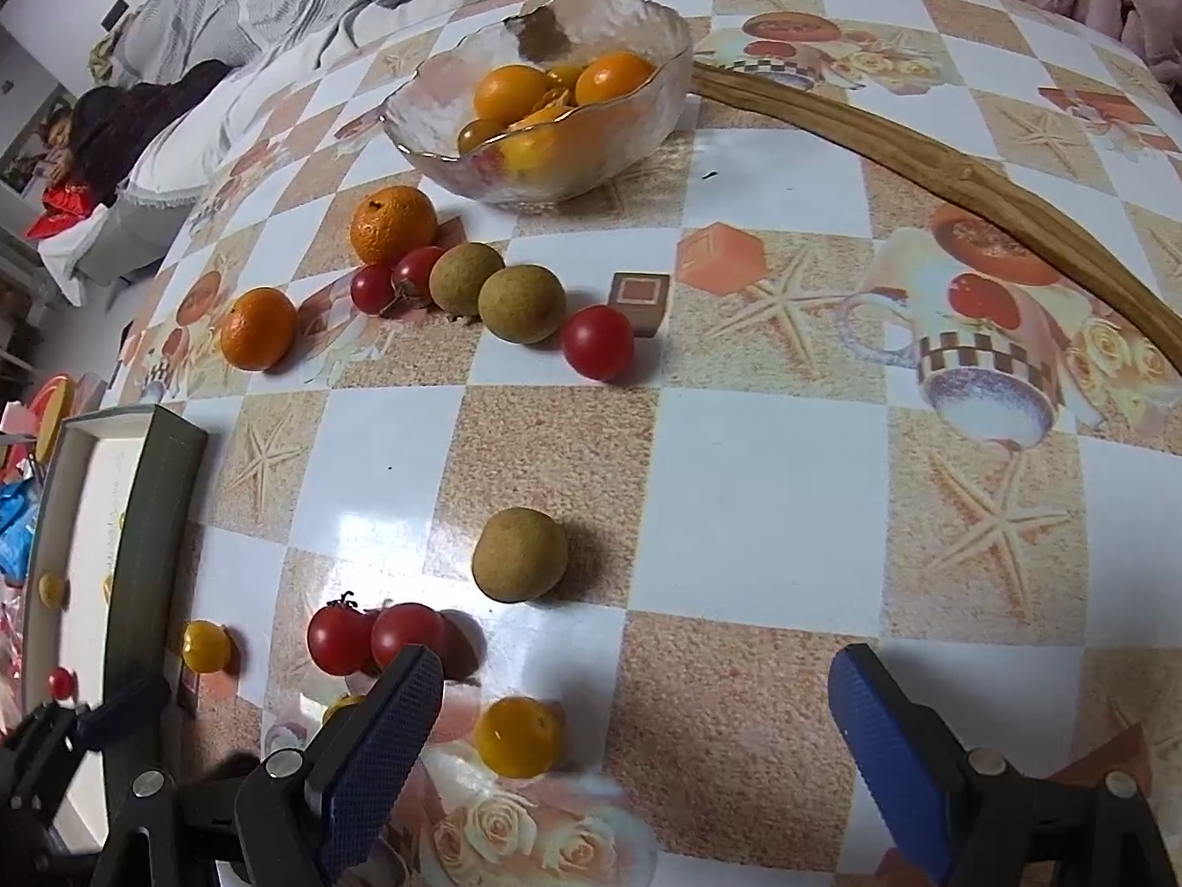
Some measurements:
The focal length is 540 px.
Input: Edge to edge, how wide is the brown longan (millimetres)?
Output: Maybe 24 mm.
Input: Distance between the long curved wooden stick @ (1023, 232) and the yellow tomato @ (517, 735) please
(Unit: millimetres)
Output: Estimated: 224 mm.
